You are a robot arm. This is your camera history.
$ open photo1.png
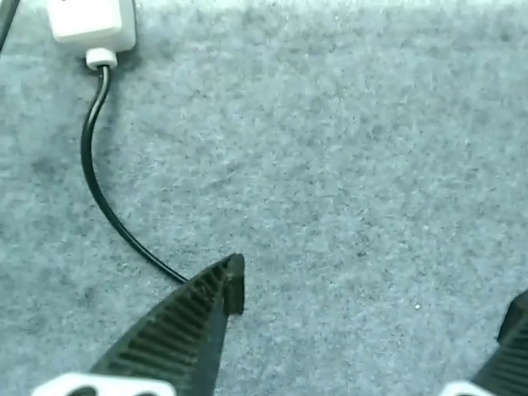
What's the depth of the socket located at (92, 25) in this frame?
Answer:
The camera is 14.2 cm from the socket located at (92, 25).
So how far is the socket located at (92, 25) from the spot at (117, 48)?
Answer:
Roughly 1.3 cm in a straight line.
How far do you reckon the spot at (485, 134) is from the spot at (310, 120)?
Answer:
It comes to 8.0 cm.
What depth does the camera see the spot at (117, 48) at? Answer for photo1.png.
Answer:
Depth: 15.2 cm.
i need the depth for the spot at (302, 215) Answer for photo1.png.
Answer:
The depth is 16.3 cm.
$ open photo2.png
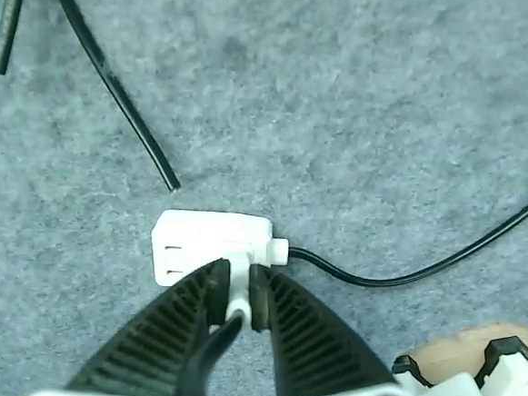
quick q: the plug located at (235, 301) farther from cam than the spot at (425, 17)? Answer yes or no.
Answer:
no
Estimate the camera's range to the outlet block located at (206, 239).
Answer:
Close to 16.2 cm.
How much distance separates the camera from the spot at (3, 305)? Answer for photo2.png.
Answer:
Roughly 20.5 cm.
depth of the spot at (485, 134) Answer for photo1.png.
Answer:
Estimated at 17.1 cm.
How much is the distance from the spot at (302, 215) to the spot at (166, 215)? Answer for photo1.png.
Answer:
Roughly 5.9 cm in a straight line.
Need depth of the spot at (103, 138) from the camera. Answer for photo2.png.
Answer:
Around 17.0 cm.
